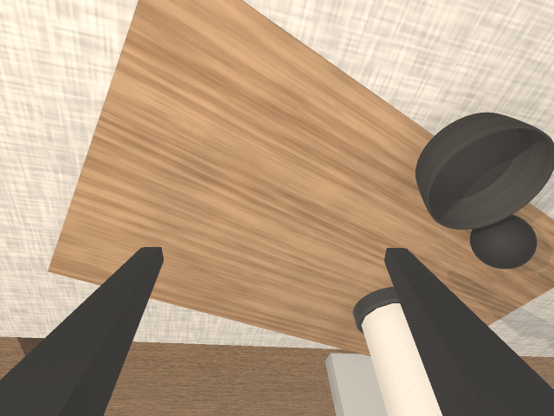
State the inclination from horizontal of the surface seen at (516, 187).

82 deg

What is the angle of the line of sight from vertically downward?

40 deg

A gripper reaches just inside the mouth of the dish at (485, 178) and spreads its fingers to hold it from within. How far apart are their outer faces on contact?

4.0 in

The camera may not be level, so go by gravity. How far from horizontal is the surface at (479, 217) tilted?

84 deg

